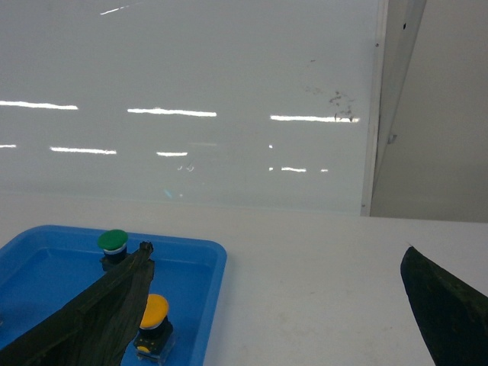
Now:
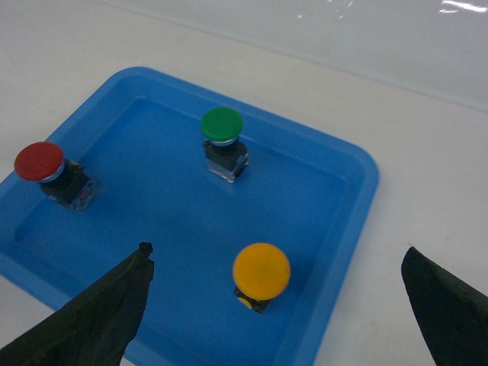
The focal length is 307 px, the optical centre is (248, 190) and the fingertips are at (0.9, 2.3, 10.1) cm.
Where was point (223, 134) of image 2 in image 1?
[114, 244]
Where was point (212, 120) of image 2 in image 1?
[105, 238]
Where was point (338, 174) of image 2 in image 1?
[203, 263]
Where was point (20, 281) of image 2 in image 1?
out of view
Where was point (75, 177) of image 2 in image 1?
out of view
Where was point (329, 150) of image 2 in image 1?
[192, 248]
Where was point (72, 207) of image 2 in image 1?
out of view
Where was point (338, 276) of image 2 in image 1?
[209, 317]
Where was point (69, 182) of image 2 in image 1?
out of view
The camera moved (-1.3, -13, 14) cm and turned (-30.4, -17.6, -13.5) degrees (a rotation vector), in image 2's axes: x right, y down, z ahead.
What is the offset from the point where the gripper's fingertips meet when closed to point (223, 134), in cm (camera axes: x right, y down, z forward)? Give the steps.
Match in image 1: (114, 244)
Lens distortion: small
Without the rotation = (114, 244) rotated by (30.4, 17.6, 13.5) degrees = (223, 56)
Disparity in y = 56 - 134 = -78 px
Pixels from centre = 56 - 190 = -134 px
Depth = (focal length × move down - pixels from centre × move ahead) / disparity = (307 × (-13) - (-134) × 14) / (-78) = (-3991 - (-1876)) / (-78) = -2115 / (-78) = 27.1 cm
Right of the camera = (x - centre x) × depth / focal length = (223 - 248) × 27.1 / 307 = -2.2 cm
Down from the camera = (y - centre y) × depth / focal length = (134 - 190) × 27.1 / 307 = -4.9 cm
Offset = (right, down, depth) - fingertips = (-2.2, -4.9, 27.1) - (0.9, 2.3, 10.1) = (-3.1, -7.2, 17.0) cm
Between the fingers? no
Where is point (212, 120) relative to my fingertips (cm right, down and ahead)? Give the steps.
Match in image 1: (105, 238)
Lens distortion: small
Without the rotation = (105, 238) rotated by (30.4, 17.6, 13.5) degrees = (215, 48)
Disparity in y = 48 - 120 = -72 px
Pixels from centre = 48 - 190 = -142 px
Depth = (focal length × move down - pixels from centre × move ahead) / disparity = (307 × (-13) - (-142) × 14) / (-72) = (-3991 - (-1988)) / (-72) = -2003 / (-72) = 27.8 cm
Right of the camera = (x - centre x) × depth / focal length = (212 - 248) × 27.8 / 307 = -3.3 cm
Down from the camera = (y - centre y) × depth / focal length = (120 - 190) × 27.8 / 307 = -6.3 cm
Offset = (right, down, depth) - fingertips = (-3.3, -6.3, 27.8) - (0.9, 2.3, 10.1) = (-4.2, -8.6, 17.7) cm
Between the fingers? no
